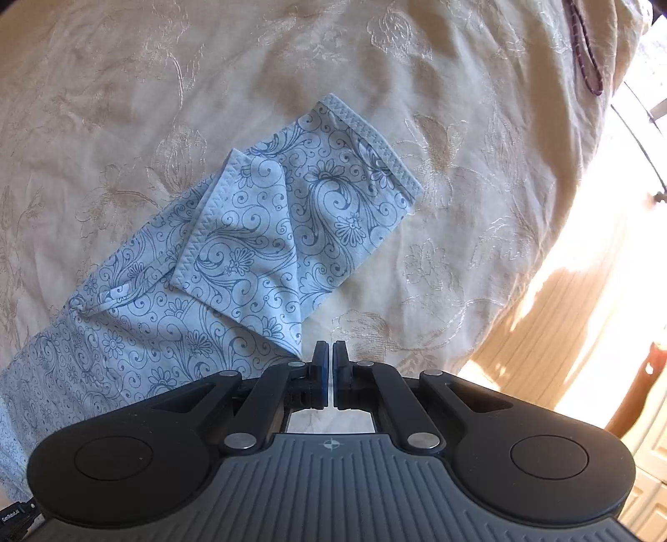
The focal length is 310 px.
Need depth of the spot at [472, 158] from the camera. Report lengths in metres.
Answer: Roughly 0.202 metres.
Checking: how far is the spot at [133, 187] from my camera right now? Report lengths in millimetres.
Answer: The depth is 197 millimetres.
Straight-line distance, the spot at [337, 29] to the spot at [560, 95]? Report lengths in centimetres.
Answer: Looks like 19.3 centimetres.
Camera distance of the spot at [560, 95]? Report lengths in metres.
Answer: Estimated at 0.174 metres.
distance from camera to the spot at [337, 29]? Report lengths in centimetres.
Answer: Looks like 18.3 centimetres.
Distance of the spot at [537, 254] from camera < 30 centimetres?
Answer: Yes.
